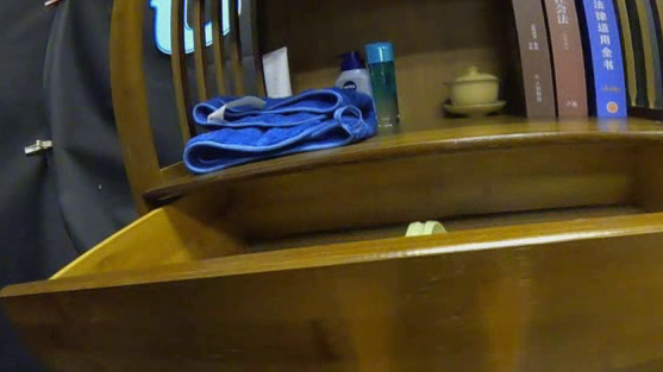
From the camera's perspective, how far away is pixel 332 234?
0.427m

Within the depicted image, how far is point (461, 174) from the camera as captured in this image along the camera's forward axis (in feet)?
1.252

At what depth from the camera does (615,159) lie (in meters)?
0.339

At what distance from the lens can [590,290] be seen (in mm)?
95

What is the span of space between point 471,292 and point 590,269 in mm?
38

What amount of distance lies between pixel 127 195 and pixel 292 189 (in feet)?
3.301

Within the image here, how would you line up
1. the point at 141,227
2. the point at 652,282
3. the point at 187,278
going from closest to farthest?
the point at 652,282, the point at 187,278, the point at 141,227

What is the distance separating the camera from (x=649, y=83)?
327 millimetres

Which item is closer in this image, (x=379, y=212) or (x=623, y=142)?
(x=623, y=142)

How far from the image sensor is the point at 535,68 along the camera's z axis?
1.314 feet

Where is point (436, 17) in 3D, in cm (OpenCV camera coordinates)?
(14.2, -32.2, 56.5)

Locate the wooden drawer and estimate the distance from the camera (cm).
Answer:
[448, 309], 10.9 cm

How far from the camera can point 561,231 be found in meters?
0.099

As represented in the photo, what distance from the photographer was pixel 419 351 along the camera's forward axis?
0.113 metres

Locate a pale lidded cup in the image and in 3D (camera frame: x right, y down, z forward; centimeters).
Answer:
(474, 90), at (17.9, -15.3, 48.6)

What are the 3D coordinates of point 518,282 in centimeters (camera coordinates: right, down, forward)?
(5.4, 3.2, 10.1)

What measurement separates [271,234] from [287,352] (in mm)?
330

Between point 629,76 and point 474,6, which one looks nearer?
point 629,76

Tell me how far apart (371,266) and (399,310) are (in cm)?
1.9

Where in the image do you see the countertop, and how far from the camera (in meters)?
(507, 134), 0.264 meters

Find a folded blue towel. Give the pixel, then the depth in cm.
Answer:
(277, 126), 36.6 cm
